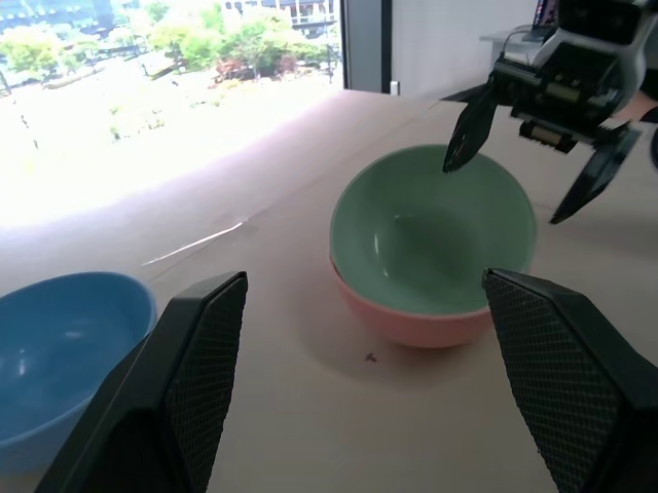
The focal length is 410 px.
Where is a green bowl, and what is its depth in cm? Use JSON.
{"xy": [416, 230], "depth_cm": 31.7}
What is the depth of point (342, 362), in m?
0.27
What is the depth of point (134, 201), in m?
0.53
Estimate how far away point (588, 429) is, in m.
0.06
